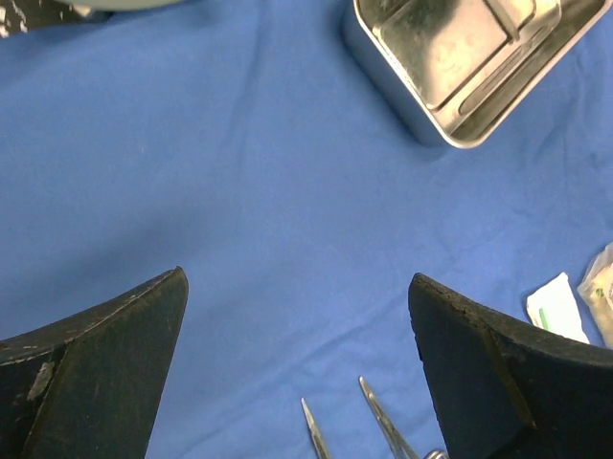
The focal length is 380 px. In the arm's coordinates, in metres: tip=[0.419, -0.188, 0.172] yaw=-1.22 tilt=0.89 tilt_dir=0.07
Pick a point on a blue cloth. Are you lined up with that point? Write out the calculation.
Blue cloth: pixel (212, 138)
Spot straight below the gripper: (237, 250)
Error right in the picture ~ -0.018 m
Error up in the picture ~ 0.087 m
Picture right, in the arm's axes = (cos(yaw), sin(yaw)) = (cos(-1.22), sin(-1.22)) = (0.344, -0.939)
Picture up, in the arm's axes = (-sin(yaw), cos(yaw)) = (0.939, 0.344)
Move = error right * picture right + error up * picture up = -0.018 * (0.344, -0.939) + 0.087 * (0.939, 0.344) = (0.076, 0.047) m
New position = tip + move = (0.419, -0.188) + (0.076, 0.047) = (0.495, -0.141) m
Length of the move = sqrt(0.076**2 + 0.047**2) = 0.089 m
Lined up (within 0.02 m)? 0.089 >= 0.02, so no
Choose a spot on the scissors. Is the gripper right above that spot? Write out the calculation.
Scissors: pixel (390, 432)
Spot straight below the gripper: (237, 250)
Error right in the picture ~ 0.136 m
Error up in the picture ~ -0.169 m
Picture right, in the arm's axes = (cos(yaw), sin(yaw)) = (cos(-1.22), sin(-1.22)) = (0.344, -0.939)
Picture up, in the arm's axes = (-sin(yaw), cos(yaw)) = (0.939, 0.344)
Move = error right * picture right + error up * picture up = 0.136 * (0.344, -0.939) + (-0.169) * (0.939, 0.344) = (-0.112, -0.186) m
New position = tip + move = (0.419, -0.188) + (-0.112, -0.186) = (0.307, -0.374) m
Length of the move = sqrt((-0.112)**2 + (-0.186)**2) = 0.217 m
Lined up (within 0.02 m)? 0.217 >= 0.02, so no
